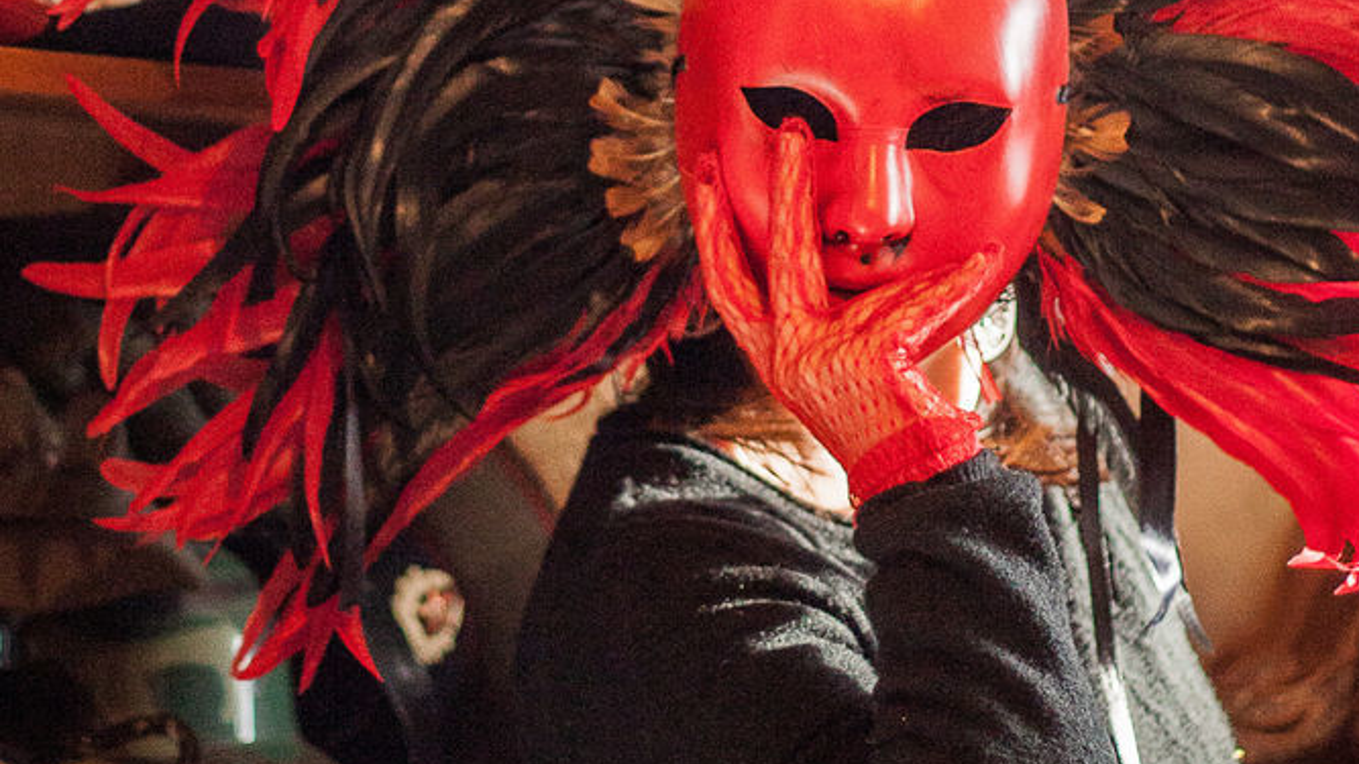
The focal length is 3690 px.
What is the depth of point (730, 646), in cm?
160.7
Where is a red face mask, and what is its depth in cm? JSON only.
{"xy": [879, 56], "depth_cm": 151.5}
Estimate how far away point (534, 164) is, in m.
1.664
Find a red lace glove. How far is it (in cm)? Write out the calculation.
Location: (838, 335)
Opposite edges: (705, 159), (942, 467)
Apparent size = sqrt((942 - 705)^2 + (467 - 159)^2) = 389 px
True size ≈ 16.3 cm
Distance from the camera = focal length * true size / apparent size = 3690 * 16.3 / 389 = 154.6 cm
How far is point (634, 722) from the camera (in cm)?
162.3
